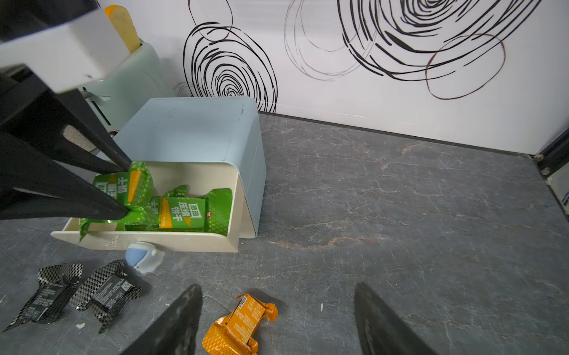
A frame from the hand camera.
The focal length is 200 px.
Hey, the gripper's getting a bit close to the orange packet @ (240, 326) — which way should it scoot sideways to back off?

Right.

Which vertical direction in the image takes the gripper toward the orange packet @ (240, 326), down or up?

Down.

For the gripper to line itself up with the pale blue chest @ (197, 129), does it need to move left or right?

Left.

